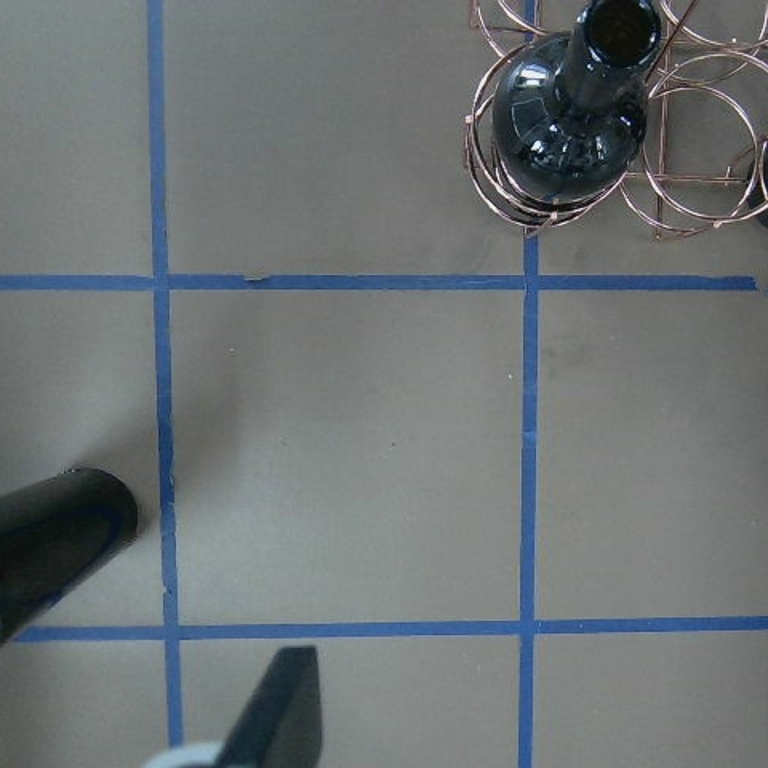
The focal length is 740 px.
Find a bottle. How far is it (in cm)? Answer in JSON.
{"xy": [568, 108], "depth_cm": 29.8}
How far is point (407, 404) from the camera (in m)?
0.498
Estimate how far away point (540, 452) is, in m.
0.505
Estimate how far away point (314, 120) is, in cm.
47.9
